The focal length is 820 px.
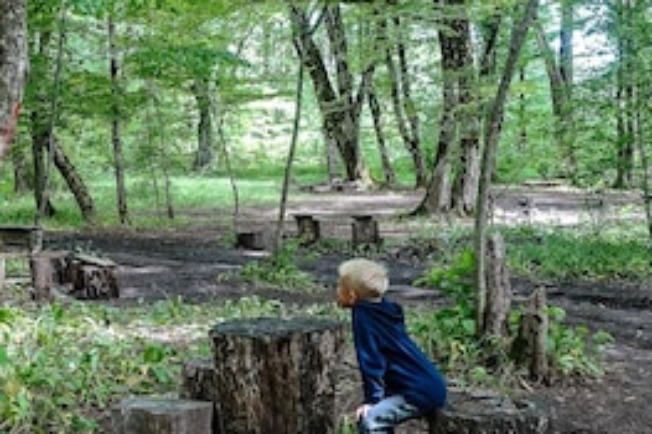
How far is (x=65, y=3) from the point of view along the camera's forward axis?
1094 centimetres

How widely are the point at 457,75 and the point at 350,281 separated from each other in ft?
32.5

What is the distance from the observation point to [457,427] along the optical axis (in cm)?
383

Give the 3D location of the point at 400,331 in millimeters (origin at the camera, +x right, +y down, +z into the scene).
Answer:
(338, 530, 3891)

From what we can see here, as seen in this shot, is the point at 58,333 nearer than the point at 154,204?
Yes

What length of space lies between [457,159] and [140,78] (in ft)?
23.8

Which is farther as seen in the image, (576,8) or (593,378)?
(576,8)

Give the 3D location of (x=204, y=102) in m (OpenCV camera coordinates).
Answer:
(-2.49, -2.32, 16.53)

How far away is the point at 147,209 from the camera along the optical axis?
65.9 ft

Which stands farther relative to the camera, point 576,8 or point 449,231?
point 449,231

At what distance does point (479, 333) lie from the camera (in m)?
5.97

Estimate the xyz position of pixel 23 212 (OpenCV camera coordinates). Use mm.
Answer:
(-7290, -123, 19323)

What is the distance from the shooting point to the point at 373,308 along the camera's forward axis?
3874mm

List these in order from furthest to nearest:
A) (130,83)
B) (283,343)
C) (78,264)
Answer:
(130,83)
(78,264)
(283,343)

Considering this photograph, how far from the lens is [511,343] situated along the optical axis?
19.3 feet

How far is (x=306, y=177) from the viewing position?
29.7 meters

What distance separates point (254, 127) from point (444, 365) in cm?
2519

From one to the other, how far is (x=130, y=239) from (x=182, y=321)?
7.93 meters

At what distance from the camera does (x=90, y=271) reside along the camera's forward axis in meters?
8.96

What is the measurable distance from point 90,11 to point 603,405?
8.20m

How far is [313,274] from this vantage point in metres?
10.6

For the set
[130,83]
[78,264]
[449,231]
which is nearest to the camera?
[78,264]

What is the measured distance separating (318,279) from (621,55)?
15.0 ft
